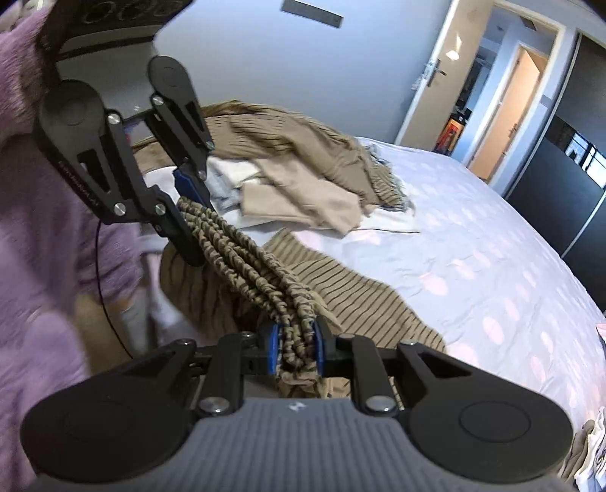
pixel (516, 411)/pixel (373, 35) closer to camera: pixel (516, 411)
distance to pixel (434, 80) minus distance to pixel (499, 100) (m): -0.69
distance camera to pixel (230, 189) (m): 0.49
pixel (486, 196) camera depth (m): 1.20
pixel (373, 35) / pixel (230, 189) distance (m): 1.72
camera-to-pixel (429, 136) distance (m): 2.16
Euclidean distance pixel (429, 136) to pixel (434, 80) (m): 0.56
